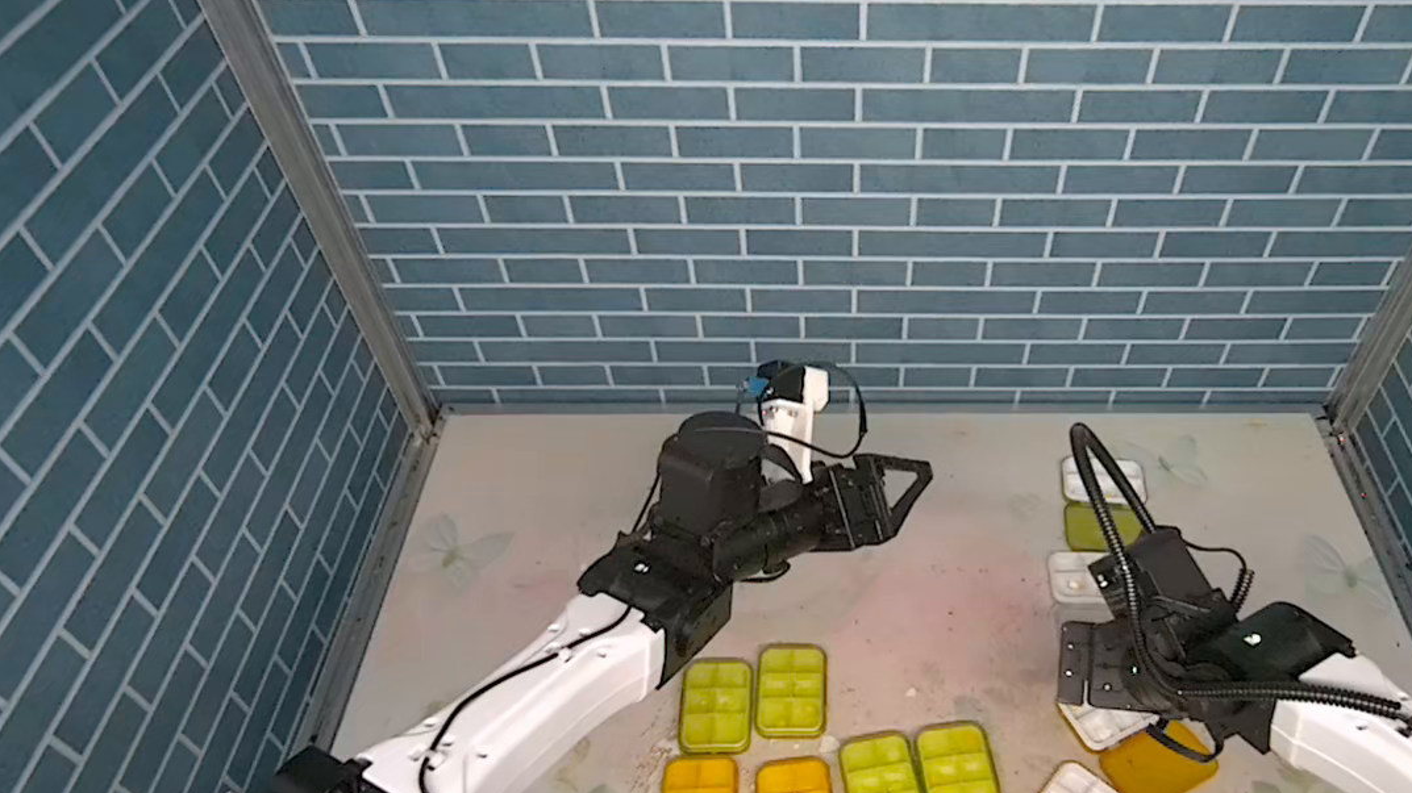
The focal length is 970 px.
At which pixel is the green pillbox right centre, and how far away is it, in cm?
(957, 762), 92.0 cm
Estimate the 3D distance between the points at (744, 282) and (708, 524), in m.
0.563
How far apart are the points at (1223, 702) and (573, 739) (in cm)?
37.9
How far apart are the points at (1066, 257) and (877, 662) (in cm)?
49.9
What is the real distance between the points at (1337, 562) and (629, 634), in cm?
86.5
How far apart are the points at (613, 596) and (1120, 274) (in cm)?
76.6
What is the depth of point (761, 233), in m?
1.056
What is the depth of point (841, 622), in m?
1.037
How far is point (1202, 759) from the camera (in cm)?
65.1
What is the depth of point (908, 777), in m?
0.914
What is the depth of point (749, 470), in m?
0.630
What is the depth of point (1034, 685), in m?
0.990
